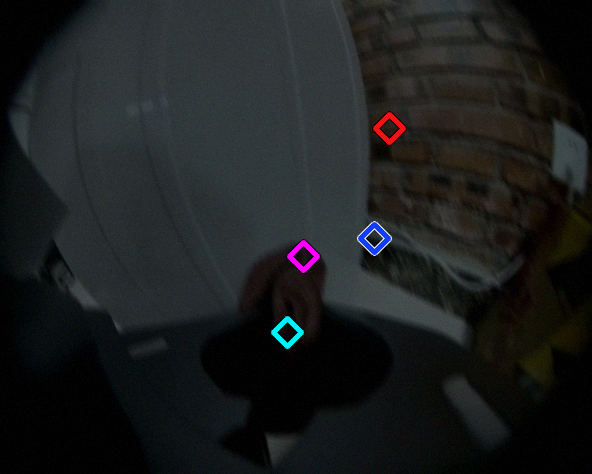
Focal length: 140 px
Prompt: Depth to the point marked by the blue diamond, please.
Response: Around 0.324 m.

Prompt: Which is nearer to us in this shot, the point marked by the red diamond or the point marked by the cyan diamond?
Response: The point marked by the cyan diamond.

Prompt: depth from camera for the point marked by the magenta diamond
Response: Around 0.096 m.

